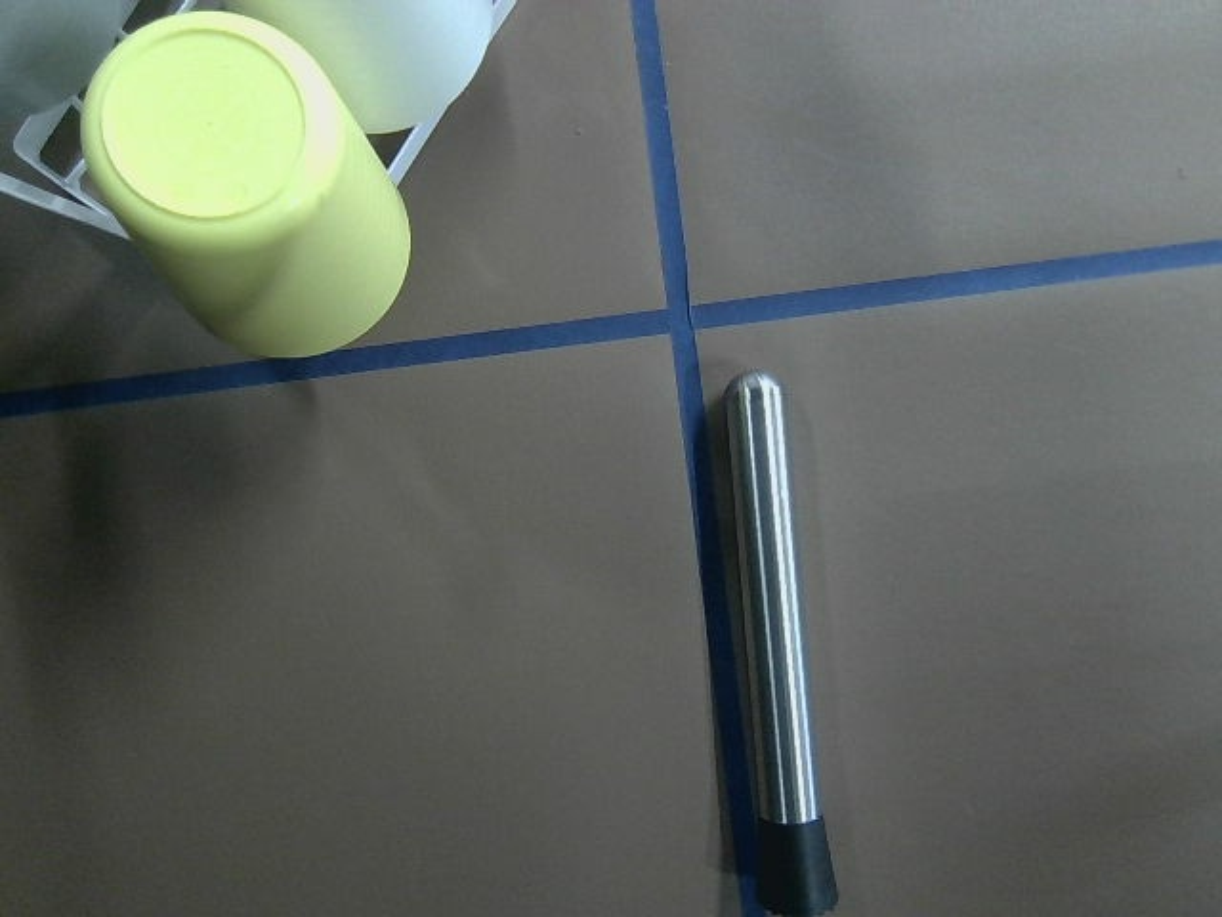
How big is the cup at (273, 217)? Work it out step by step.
True span ≈ 9.6 cm
Endpoints: (137, 33), (360, 334)
Apparent span = sqrt((360 - 137)^2 + (334 - 33)^2) = 375 px
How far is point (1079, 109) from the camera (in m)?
0.351
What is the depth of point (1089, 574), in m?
0.356
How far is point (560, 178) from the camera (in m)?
0.352
